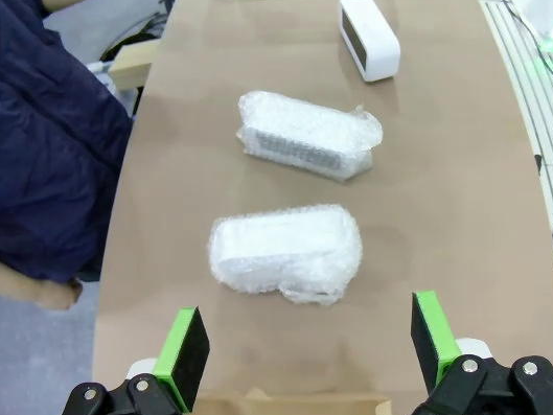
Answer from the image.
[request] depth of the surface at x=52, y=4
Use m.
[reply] around 0.491 m
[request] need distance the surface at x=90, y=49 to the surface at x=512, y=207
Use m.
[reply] around 2.386 m
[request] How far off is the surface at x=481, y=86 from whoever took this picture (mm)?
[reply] around 502 mm
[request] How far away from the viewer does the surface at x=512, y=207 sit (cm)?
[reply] around 42.7 cm
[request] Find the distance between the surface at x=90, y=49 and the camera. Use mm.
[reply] around 2030 mm
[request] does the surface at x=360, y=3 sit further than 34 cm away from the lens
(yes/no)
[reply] yes
